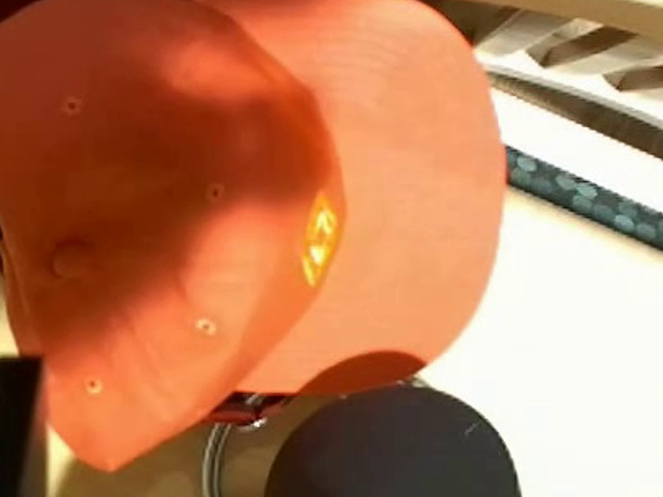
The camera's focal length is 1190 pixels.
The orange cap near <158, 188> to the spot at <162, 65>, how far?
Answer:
My estimate is 1.8 inches.
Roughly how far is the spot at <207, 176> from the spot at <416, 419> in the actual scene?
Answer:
Approximately 5.1 inches.
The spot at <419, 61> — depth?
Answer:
Around 19.9 inches.
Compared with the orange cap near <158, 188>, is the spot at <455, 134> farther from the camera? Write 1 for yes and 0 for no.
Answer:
1
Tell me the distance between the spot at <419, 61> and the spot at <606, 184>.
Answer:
About 17.2 inches apart.
